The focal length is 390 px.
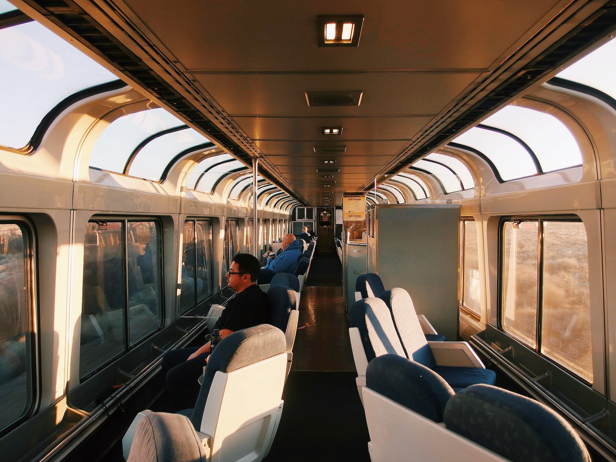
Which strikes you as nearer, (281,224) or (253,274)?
(253,274)

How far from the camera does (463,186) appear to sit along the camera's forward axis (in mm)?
6953

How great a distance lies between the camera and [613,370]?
126 inches

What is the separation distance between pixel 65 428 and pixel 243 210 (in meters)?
8.00

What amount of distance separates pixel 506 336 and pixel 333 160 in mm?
3503

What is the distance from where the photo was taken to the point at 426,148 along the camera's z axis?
4875mm

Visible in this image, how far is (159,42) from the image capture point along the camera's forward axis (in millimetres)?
1884

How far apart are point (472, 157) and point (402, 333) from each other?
3511 mm

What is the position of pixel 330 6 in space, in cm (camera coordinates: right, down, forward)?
(9, -91, 157)

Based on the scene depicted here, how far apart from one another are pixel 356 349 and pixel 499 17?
2.31m

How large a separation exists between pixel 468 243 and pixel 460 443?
19.8 ft

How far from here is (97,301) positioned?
4.16 meters

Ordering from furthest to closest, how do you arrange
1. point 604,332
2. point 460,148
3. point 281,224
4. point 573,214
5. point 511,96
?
point 281,224 → point 460,148 → point 573,214 → point 604,332 → point 511,96

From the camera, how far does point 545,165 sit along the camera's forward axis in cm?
438

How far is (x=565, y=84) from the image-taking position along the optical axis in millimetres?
3148

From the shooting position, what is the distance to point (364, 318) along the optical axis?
2.96 meters

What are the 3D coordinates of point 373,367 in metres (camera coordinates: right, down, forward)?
(0.33, 0.70, 1.98)

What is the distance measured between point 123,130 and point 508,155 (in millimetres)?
4778

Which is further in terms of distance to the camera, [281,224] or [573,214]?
[281,224]

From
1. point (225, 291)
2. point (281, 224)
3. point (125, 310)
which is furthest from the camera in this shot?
point (281, 224)

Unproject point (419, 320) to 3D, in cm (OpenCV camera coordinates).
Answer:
(128, 103, 447)

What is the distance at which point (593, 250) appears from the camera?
3.36 m

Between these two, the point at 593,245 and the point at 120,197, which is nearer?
the point at 593,245
